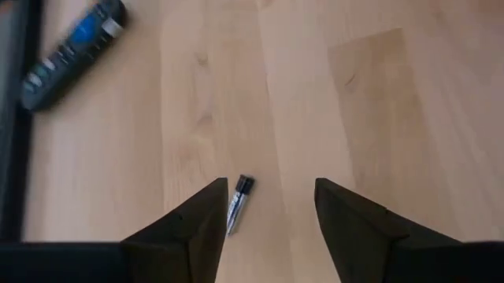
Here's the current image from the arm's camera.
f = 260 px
How deep is the thin battery at (246, 181) relative to the fingertips, in the gripper's pointing direction (cm)? Number only.

5.8

State the lateral offset of the thin battery at (246, 181) with respect to the gripper tips. (in cm)

1.6 left

